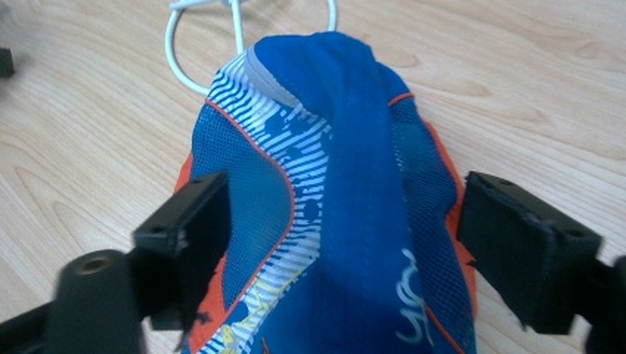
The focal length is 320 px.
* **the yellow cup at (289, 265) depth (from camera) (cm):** Not in this picture.
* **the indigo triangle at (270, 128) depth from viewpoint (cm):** No indigo triangle visible.
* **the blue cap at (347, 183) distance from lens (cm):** 9.5
